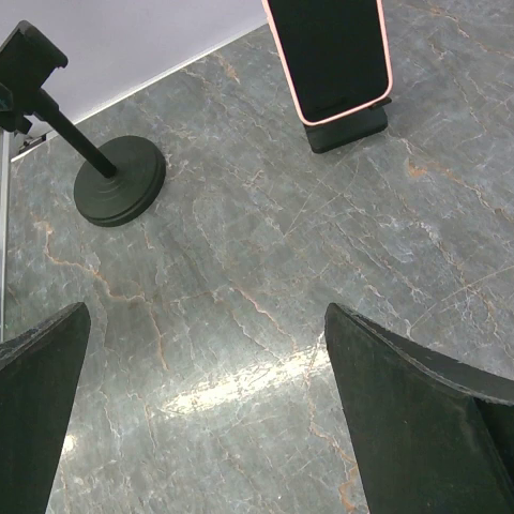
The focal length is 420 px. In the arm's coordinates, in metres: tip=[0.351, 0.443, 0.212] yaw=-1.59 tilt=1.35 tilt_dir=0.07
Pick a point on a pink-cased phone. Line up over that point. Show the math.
Pink-cased phone: pixel (331, 55)
Going straight down, the gripper lands at: (297, 395)
Error right in the image ~ 0.065 m
Error up in the image ~ 0.225 m
Image right, in the arm's axes = (cos(yaw), sin(yaw)) = (cos(-1.59), sin(-1.59)) = (-0.019, -1.000)
Image up, in the arm's axes = (-sin(yaw), cos(yaw)) = (1.000, -0.019)
Move = error right * image right + error up * image up = 0.065 * (-0.019, -1.000) + 0.225 * (1.000, -0.019) = (0.224, -0.069) m
Target = tip + move = (0.351, 0.443) + (0.224, -0.069) = (0.575, 0.374) m
Length of the move = sqrt(0.224**2 + (-0.069)**2) = 0.234 m
Lined up to begin with (within 0.02 m)? 0.234 >= 0.02, so no
